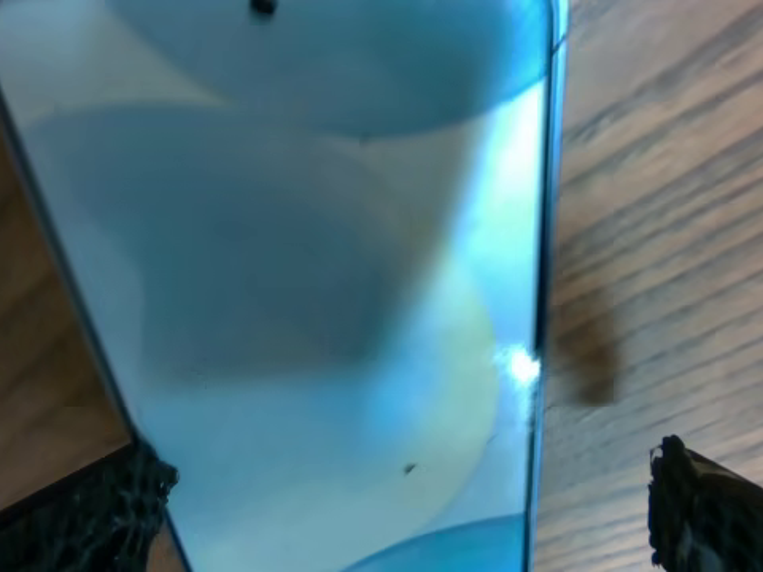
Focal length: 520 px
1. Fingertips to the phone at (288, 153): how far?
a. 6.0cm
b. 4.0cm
a. 6.0cm
